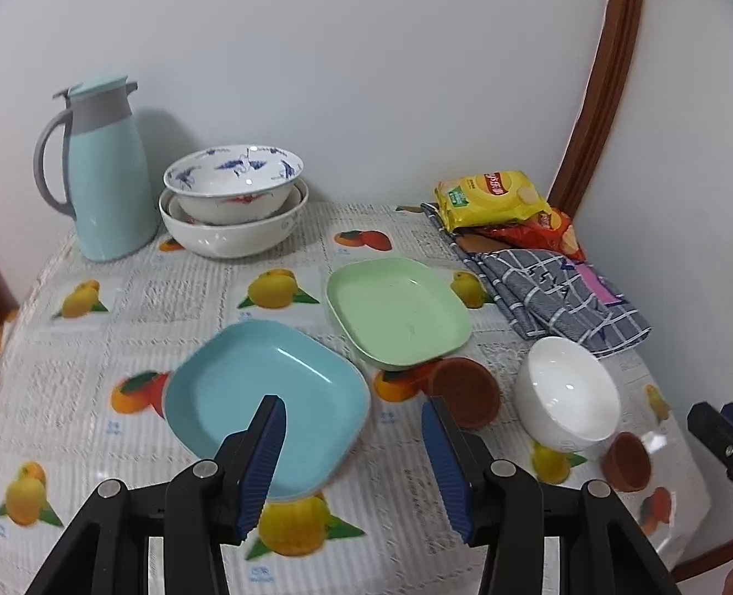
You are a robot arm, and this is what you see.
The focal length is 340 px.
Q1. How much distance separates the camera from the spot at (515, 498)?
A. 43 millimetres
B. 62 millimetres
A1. B. 62 millimetres

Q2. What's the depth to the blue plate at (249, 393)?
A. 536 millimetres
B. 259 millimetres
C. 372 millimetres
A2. B. 259 millimetres

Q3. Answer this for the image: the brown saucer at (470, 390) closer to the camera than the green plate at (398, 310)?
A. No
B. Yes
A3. B. Yes

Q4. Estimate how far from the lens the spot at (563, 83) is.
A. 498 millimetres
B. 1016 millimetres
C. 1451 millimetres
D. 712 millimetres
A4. A. 498 millimetres

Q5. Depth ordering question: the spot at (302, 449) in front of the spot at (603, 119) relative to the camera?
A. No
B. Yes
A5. B. Yes

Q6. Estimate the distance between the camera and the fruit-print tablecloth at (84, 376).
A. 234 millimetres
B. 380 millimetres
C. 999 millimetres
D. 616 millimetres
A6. A. 234 millimetres

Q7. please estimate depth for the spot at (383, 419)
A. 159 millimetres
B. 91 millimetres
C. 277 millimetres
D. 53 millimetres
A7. C. 277 millimetres

